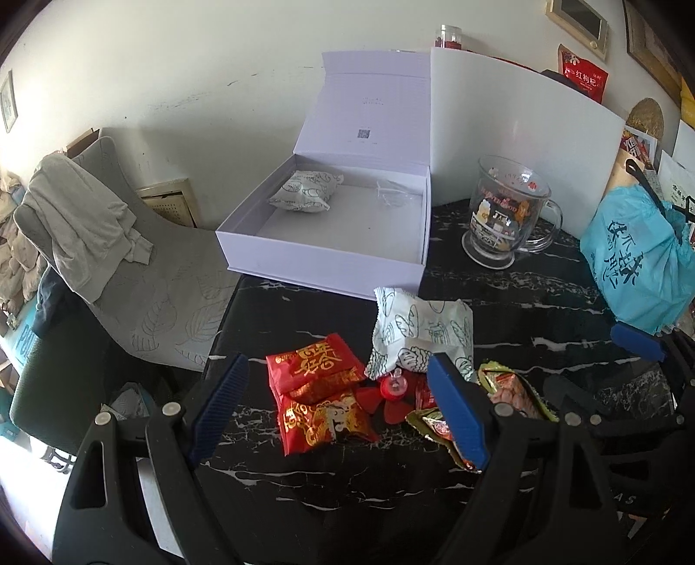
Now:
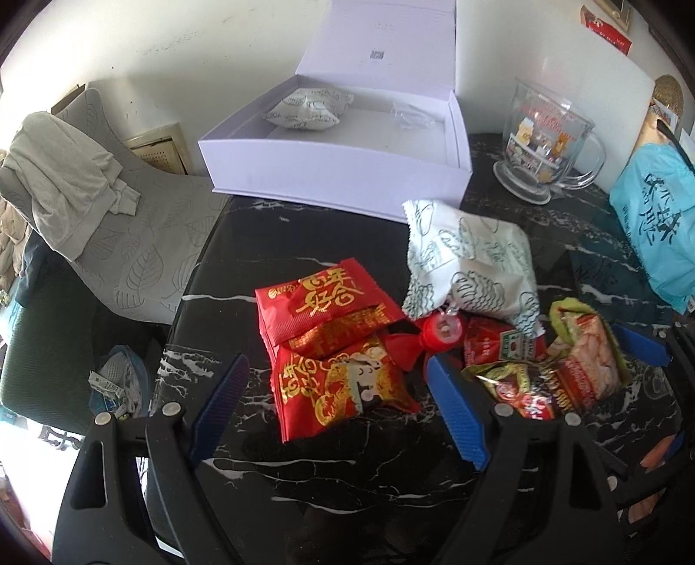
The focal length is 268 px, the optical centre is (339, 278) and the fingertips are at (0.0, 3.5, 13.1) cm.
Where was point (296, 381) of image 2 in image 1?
[294, 418]
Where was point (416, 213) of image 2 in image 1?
[383, 298]
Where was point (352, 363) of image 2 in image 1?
[330, 407]
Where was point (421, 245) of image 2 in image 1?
[384, 324]
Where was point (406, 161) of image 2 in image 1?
[375, 259]
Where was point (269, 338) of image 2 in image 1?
[276, 390]
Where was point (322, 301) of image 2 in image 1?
[312, 366]
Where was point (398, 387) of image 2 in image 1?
[362, 423]
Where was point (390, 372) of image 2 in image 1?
[356, 413]
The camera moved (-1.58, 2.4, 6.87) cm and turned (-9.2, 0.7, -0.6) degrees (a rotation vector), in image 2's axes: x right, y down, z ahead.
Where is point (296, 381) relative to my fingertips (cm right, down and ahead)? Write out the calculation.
Same point in image 1: (294, 418)
Lens distortion: too large to triangulate
Estimated depth: about 11.4 cm
Right of the camera: about -2.0 cm
Down from the camera: about 4.7 cm
From the fingertips = (right, down, depth) - fingertips = (-2.0, 4.7, 11.4) - (0.0, 3.5, 13.1) = (-2.0, 1.2, -1.7) cm
Between the fingers? yes
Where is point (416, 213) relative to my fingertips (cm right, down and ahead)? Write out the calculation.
Same point in image 1: (383, 298)
Lens distortion: too large to triangulate
Estimated depth: about 17.4 cm
Right of the camera: about 5.3 cm
Down from the camera: about -4.5 cm
From the fingertips = (right, down, depth) - fingertips = (5.3, -4.5, 17.4) - (0.0, 3.5, 13.1) = (5.3, -8.0, 4.3) cm
Between the fingers? no
